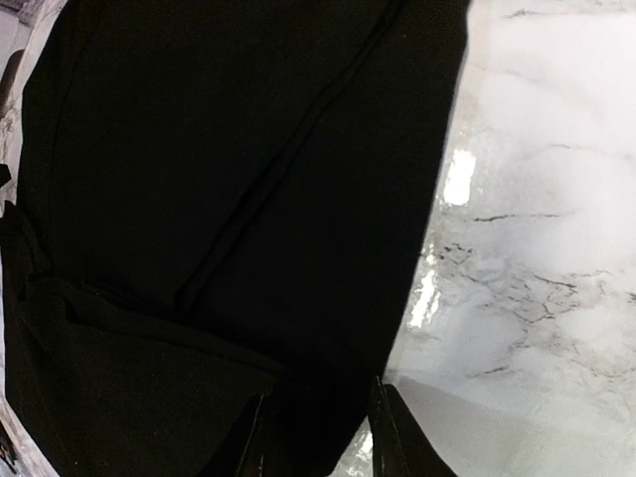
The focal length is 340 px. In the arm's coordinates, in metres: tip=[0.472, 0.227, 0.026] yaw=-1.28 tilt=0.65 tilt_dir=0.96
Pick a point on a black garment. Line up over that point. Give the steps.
Black garment: at (231, 163)
Where the gripper would land: (325, 398)
Gap right in the picture: about -0.035 m
Gap up in the picture: about 0.079 m
Picture right, in the arm's axes = (cos(yaw), sin(yaw)) = (cos(-1.28), sin(-1.28)) = (0.287, -0.958)
Picture up, in the arm's axes = (-sin(yaw), cos(yaw)) = (0.958, 0.287)
Move = gap right * picture right + gap up * picture up = -0.035 * (0.287, -0.958) + 0.079 * (0.958, 0.287) = (0.066, 0.056) m
Goal = tip + move = (0.472, 0.227) + (0.066, 0.056) = (0.538, 0.283) m
Distance to move = sqrt(0.066^2 + 0.056^2) = 0.087 m
Lined up to begin with (within 0.02 m)? 0.087 >= 0.02, so no
